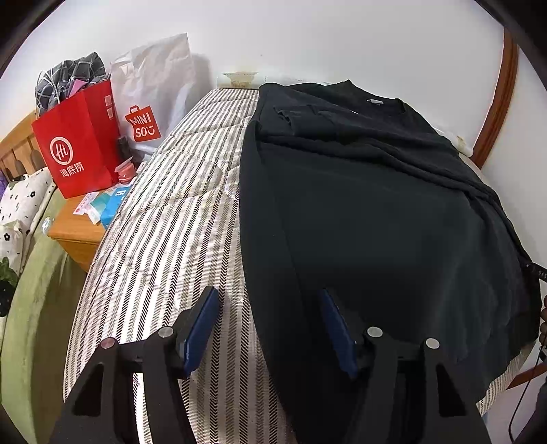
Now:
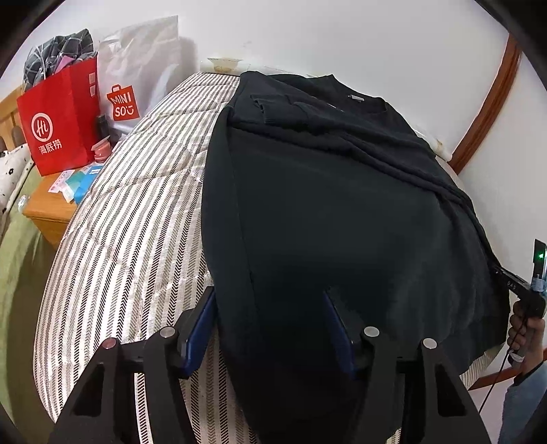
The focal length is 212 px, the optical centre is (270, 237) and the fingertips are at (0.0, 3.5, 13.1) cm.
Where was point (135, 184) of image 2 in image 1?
[167, 205]
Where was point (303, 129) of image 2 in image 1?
[332, 139]
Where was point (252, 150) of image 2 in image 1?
[285, 163]
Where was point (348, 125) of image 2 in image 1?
[374, 130]
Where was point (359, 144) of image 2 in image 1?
[387, 149]
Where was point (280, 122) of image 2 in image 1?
[309, 133]
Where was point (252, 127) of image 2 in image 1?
[280, 140]
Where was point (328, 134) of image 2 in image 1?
[356, 142]
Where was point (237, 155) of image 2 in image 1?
[270, 169]
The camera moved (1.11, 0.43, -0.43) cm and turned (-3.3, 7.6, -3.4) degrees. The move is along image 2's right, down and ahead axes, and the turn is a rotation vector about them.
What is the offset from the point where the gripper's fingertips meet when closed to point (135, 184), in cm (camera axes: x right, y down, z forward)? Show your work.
Same point in image 1: (167, 205)
Lens distortion: too large to triangulate
Estimated depth ≈ 15.3 cm
Right of the camera ≈ -11.8 cm
Down from the camera ≈ -4.6 cm
Offset = (right, down, depth) - fingertips = (-11.8, -4.6, 15.3) - (0.0, 3.5, 13.1) = (-11.8, -8.1, 2.2) cm
Between the fingers? no
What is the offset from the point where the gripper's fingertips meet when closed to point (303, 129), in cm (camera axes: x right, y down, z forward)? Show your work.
Same point in image 1: (332, 139)
Lens distortion: too large to triangulate
Estimated depth ≈ 23.8 cm
Right of the camera ≈ 4.1 cm
Down from the camera ≈ -13.4 cm
Offset = (right, down, depth) - fingertips = (4.1, -13.4, 23.8) - (0.0, 3.5, 13.1) = (4.1, -16.9, 10.7) cm
Between the fingers? no
